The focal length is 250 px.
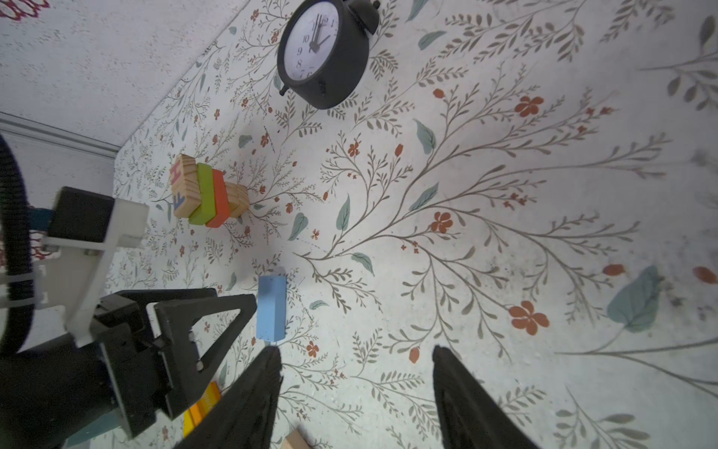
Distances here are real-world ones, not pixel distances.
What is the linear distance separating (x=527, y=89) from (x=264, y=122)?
0.28 metres

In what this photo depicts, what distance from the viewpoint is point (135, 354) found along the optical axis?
15.8 centimetres

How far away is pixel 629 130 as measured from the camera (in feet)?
0.45

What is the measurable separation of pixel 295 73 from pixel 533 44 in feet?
0.66

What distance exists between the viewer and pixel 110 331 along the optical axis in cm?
14.9

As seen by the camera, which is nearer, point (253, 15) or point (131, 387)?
point (131, 387)

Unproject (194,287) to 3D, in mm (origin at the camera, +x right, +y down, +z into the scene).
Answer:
(-243, 95, 374)

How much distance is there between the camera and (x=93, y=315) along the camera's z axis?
16.4 cm

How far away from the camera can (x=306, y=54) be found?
0.818ft

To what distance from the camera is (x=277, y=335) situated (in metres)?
0.25

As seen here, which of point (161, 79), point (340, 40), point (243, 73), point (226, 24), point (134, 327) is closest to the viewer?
point (134, 327)

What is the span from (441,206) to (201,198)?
246 millimetres

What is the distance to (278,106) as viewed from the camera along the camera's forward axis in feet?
1.03

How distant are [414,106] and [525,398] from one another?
20.4 centimetres

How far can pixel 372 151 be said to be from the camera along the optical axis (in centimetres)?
22.9

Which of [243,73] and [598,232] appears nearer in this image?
[598,232]

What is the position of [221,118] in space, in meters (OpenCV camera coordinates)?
(-0.211, -0.147, 0.390)
